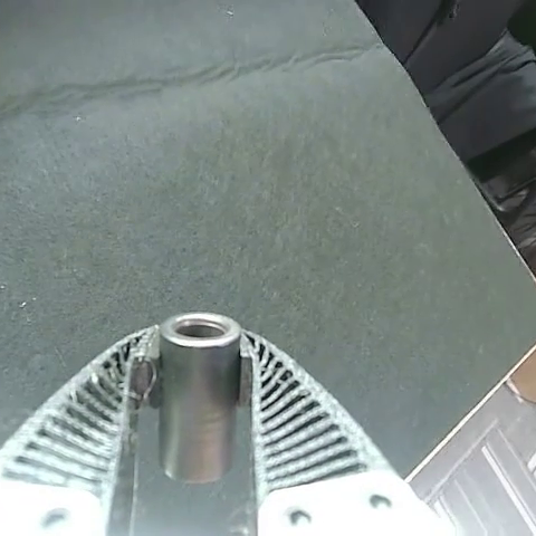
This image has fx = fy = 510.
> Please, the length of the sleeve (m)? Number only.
0.043
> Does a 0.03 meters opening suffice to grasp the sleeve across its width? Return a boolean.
true
